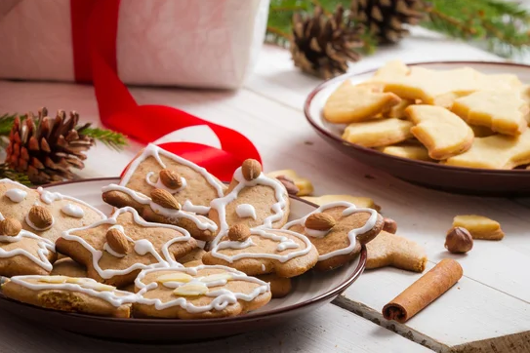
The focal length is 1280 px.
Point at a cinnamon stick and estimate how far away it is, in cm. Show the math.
Location: (424, 291)
Edges: (386, 318), (459, 264)
Span in the image = √((459 − 386)² + (318 − 264)²) = 91 px
Actual span ≈ 4.9 cm
Distance from the camera = focal length × actual span / span in the image = 1280 × 4.9 / 91 = 68.9 cm
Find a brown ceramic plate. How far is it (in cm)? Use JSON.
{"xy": [177, 328], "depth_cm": 59.4}
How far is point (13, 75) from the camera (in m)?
1.008
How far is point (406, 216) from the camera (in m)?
0.804
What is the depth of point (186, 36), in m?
0.972
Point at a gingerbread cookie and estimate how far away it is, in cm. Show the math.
Location: (124, 247)
Edges: (58, 250), (195, 243)
Span in the image = √((195 − 58)² + (250 − 243)²) = 137 px
Actual span ≈ 7.0 cm
Distance from the camera = focal length × actual span / span in the image = 1280 × 7.0 / 137 = 65.4 cm
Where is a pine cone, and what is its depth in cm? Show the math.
Location: (47, 146)
Edges: (6, 152), (93, 139)
Span in the image = √((93 − 6)² + (152 − 139)²) = 88 px
Actual span ≈ 5.6 cm
Distance from the camera = focal length × actual span / span in the image = 1280 × 5.6 / 88 = 81.5 cm
